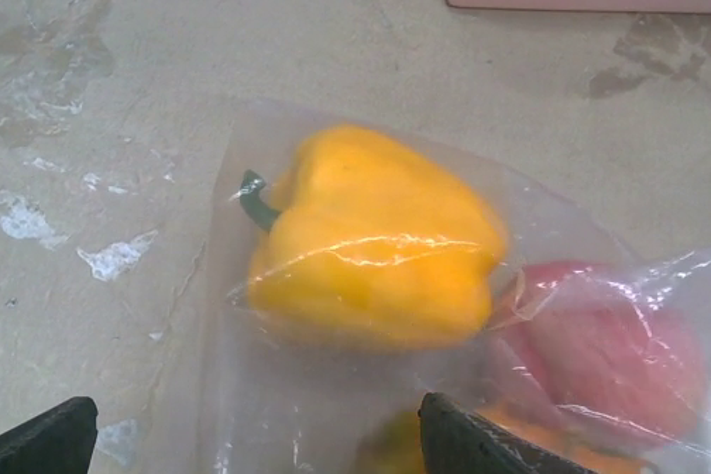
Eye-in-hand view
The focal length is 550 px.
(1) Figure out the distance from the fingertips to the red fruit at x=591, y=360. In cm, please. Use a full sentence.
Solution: The distance from the fingertips to the red fruit at x=591, y=360 is 14.1 cm.
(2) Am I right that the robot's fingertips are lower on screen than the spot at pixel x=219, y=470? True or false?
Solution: False.
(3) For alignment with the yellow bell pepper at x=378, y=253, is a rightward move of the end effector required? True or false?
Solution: true
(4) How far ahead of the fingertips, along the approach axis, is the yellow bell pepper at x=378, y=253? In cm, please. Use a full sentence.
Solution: Ignoring sideways offset, the yellow bell pepper at x=378, y=253 is ahead of the fingertips along the tool axis by 4.9 cm.
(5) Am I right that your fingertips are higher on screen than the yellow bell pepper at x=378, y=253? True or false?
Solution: False.
